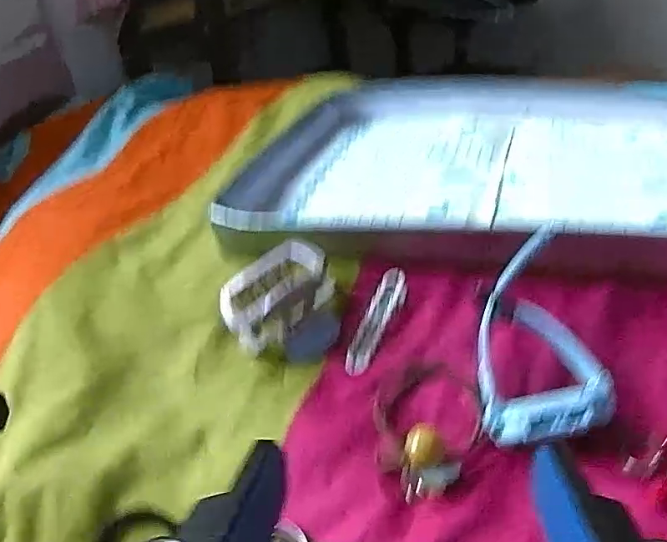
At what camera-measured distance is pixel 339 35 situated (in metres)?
2.129

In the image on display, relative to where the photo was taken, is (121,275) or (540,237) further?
(121,275)

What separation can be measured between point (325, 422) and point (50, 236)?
33.1 centimetres

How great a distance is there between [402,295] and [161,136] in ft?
1.560

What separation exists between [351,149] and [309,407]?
26.7cm

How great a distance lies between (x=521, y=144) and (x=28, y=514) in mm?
433

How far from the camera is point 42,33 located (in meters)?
1.007

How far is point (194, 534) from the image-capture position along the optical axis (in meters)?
0.078

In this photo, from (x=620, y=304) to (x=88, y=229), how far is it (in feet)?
1.363

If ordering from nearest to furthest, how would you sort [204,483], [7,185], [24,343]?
[204,483] → [24,343] → [7,185]

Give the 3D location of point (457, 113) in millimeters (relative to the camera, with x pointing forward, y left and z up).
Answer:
(470, -116, 154)

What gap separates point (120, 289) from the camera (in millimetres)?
343

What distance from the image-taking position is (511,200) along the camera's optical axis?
329 millimetres

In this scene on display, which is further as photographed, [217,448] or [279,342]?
[279,342]

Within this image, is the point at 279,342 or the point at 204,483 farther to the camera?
the point at 279,342

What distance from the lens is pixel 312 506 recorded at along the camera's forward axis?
204 mm

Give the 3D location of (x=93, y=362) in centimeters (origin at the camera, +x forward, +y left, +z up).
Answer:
(28.8, 15.0, -5.2)

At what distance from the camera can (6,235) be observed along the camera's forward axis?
473 millimetres

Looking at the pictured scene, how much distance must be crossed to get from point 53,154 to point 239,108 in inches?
19.75

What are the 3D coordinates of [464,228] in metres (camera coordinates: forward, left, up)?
(0.263, -0.068, 0.023)

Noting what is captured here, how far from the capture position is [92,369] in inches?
11.18

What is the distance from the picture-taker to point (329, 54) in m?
2.165

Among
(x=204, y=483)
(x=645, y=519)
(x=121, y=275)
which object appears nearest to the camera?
(x=645, y=519)
